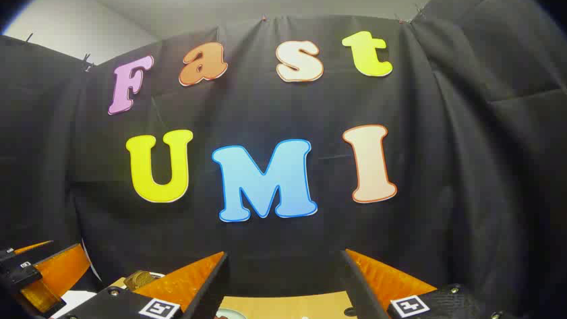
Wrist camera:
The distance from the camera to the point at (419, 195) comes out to 67.4 cm.
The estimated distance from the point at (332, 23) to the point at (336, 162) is 79.0 cm.
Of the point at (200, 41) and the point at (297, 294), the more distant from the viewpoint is the point at (200, 41).
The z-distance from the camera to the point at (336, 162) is 74.4 cm.
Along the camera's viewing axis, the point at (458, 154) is 60.3 cm out.
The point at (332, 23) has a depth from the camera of 84.9 cm.
